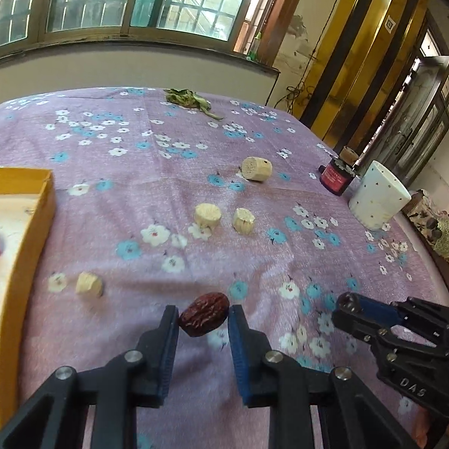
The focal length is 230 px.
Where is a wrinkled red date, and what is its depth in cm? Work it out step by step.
Pixel: (205, 313)
Edges: (186, 333), (226, 295)
Apparent span = √((226 - 186)² + (333 - 295)²) = 55 px
Real span ≈ 3.0 cm
Depth = focal length × real span / apparent span = 230 × 3.0 / 55 = 12.5 cm
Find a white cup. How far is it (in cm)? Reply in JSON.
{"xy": [378, 201], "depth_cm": 30.4}
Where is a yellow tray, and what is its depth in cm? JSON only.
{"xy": [45, 203], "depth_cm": 17.3}
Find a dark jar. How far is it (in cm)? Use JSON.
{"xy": [337, 176], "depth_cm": 36.0}
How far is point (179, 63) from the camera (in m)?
0.896
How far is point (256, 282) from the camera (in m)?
0.214
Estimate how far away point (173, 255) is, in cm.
20.9
